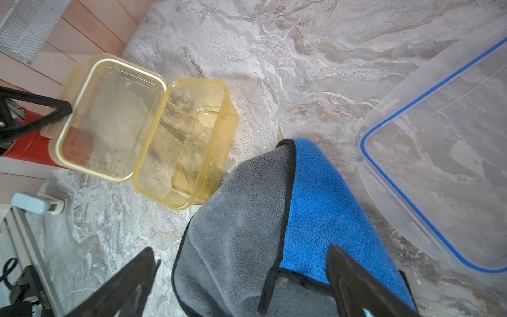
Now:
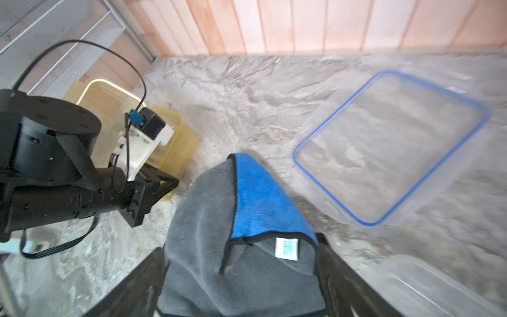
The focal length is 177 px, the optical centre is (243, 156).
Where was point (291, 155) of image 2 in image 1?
[356, 141]
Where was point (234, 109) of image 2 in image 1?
[274, 62]
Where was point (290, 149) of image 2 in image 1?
[356, 132]
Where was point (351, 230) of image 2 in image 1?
[444, 269]
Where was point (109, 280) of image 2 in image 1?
[124, 256]
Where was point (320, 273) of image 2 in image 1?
on the gripper
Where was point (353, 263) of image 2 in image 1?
[441, 314]
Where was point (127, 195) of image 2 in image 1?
moved
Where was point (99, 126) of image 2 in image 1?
moved
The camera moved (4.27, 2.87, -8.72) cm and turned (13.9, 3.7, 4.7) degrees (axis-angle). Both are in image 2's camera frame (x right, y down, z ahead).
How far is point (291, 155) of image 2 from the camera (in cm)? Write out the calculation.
Match in image 1: (356, 141)
Lens distortion: small
Without the rotation = (356, 141) rotated by (-13.9, -3.7, -4.7) degrees = (341, 175)
Parallax in x = 341 − 291 = 50 px
Pixels from centre = 341 − 243 = 98 px
Depth = (focal length × move right − pixels from centre × move ahead) ÷ parallax = (177 × 4.27 − 98 × (-8.72)) ÷ 50 = (755.79 − (-854.56)) ÷ 50 = 1610.35 ÷ 50 = 32.2 cm
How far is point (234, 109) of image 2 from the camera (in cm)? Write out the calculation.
Match in image 1: (274, 62)
Lens distortion: small, but non-square pixels can throw off triangulation
Depth by eye ≈ 41.9 cm
